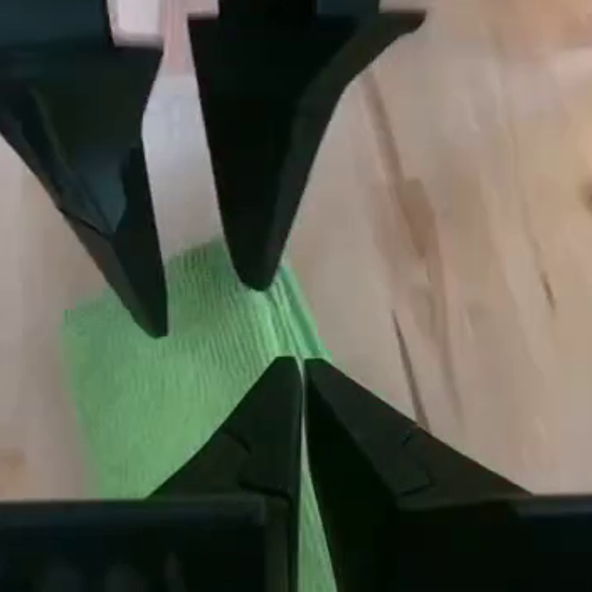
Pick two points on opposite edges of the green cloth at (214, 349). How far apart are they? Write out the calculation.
Actual span ≈ 8.5 cm
Opposite edges: (78, 418), (303, 305)
Span in pixels = √((303 − 78)² + (418 − 305)²) = 252 px
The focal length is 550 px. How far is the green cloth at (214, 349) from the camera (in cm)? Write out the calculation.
Depth = focal length × actual span / span in pixels = 550 × 8.5 / 252 = 18.6 cm
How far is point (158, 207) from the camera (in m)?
0.207
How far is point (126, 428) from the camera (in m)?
0.178
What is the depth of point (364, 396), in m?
0.086
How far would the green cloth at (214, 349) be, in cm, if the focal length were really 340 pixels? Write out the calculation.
Depth = focal length × actual span / span in pixels = 340 × 8.5 / 252 = 11.5 cm
